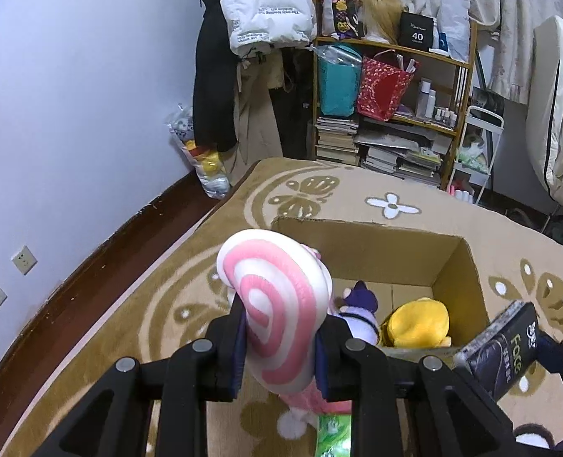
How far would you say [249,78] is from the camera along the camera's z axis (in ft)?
3.121

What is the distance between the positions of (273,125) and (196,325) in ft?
3.314

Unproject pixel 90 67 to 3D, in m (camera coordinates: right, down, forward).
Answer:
(-0.715, -0.609, 0.616)

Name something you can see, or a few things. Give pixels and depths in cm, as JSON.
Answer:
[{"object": "yellow plush", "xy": [416, 321], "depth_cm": 25.5}, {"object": "pink-and-white spiral plush", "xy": [277, 313], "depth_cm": 9.2}, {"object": "purple plush", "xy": [359, 313], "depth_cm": 26.5}, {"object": "patterned rug", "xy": [182, 275], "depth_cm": 39.3}]

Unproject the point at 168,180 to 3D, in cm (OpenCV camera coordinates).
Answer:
(-58.0, -24.9, 121.0)

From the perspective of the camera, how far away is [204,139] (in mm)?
1058

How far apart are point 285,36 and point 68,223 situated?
3.463ft

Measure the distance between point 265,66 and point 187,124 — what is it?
1.422ft

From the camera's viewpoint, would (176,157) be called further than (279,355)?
Yes

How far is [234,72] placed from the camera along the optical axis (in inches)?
35.41

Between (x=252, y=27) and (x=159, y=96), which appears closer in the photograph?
(x=252, y=27)

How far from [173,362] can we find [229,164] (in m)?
1.198

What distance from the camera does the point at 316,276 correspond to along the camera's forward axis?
0.094 meters

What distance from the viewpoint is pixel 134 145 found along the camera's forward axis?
37.37 inches

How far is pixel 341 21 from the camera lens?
791mm

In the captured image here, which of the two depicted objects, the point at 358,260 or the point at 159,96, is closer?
the point at 358,260

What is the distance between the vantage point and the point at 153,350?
0.290 m

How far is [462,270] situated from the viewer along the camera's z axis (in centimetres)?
25.8
